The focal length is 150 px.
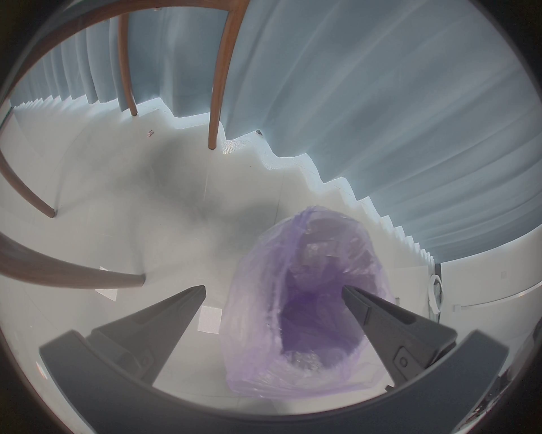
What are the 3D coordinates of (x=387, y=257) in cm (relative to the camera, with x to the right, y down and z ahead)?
(65.6, 22.4, 67.4)

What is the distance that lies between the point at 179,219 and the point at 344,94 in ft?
1.767

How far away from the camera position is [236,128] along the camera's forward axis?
1.315ft

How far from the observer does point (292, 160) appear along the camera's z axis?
1.818ft

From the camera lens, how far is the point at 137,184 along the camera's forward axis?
30.7cm

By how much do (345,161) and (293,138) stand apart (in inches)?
7.49

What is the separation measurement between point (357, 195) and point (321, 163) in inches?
9.66

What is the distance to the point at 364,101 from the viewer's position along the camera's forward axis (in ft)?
0.993

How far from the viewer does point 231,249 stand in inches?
14.50

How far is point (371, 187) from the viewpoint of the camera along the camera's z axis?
537 mm

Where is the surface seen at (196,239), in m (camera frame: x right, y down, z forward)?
(-0.185, 0.054, 0.339)

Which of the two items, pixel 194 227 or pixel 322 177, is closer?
pixel 194 227

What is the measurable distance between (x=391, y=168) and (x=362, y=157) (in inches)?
7.28

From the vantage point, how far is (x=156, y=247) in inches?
11.52

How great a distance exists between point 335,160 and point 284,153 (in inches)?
7.07

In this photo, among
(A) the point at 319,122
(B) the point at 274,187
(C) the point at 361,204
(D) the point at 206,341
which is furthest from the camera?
(C) the point at 361,204

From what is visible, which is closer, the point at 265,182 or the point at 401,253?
the point at 265,182

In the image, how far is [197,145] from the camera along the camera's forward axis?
410 millimetres

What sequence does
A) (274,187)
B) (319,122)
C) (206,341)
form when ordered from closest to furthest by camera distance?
(206,341) < (319,122) < (274,187)

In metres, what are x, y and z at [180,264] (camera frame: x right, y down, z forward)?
(-0.216, 0.110, 0.307)

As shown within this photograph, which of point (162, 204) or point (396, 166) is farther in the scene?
point (396, 166)

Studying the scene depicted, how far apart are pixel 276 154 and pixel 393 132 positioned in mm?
362

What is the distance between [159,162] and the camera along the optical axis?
34.7 cm
